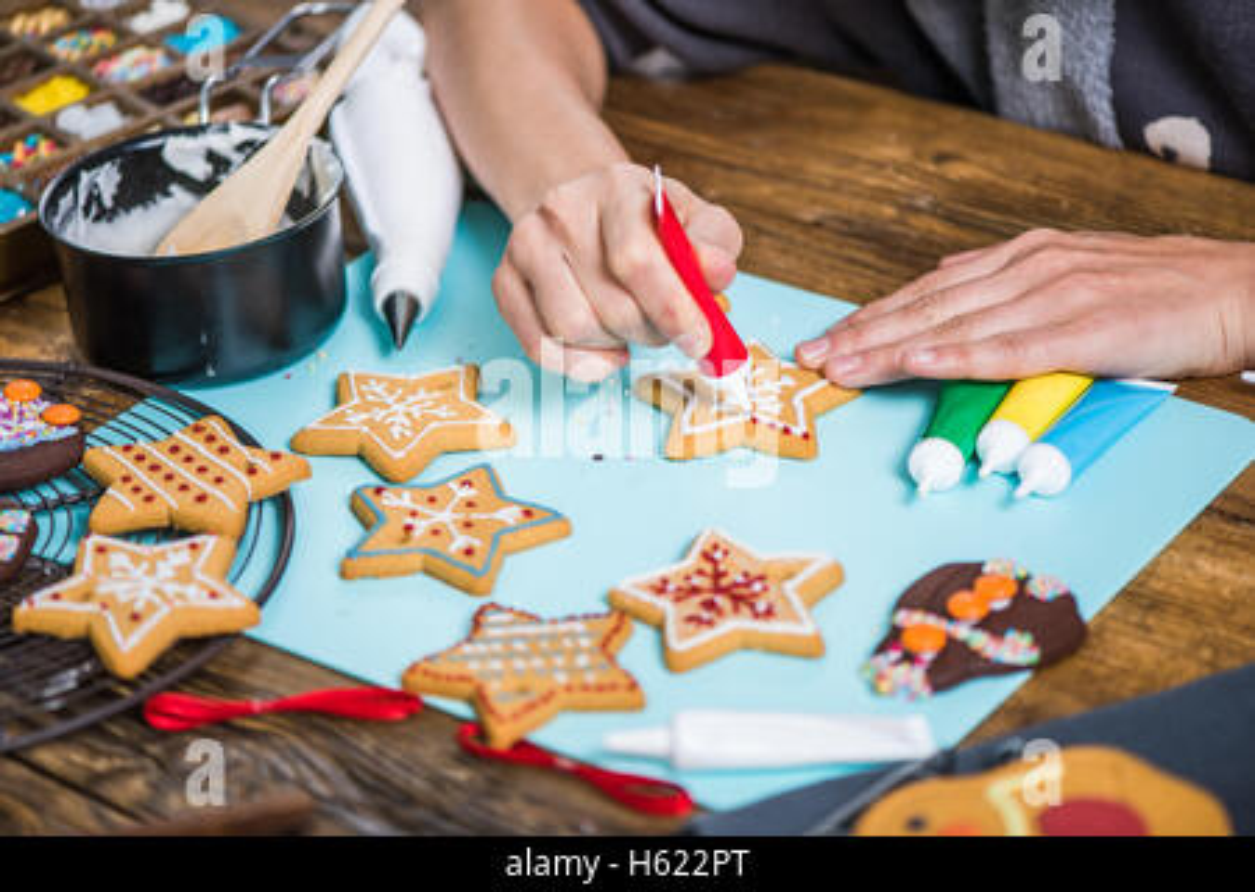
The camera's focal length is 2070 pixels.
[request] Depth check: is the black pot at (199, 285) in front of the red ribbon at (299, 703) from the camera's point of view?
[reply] No.
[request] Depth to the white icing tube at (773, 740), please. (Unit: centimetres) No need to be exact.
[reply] It's 66 centimetres away.
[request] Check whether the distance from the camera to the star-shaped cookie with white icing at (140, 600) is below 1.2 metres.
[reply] Yes.
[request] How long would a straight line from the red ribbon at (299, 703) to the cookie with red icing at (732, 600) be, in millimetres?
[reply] It comes to 151 millimetres.
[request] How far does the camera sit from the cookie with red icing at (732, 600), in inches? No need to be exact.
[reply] Roughly 28 inches.
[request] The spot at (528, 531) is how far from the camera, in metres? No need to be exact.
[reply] Looks like 0.75 metres.
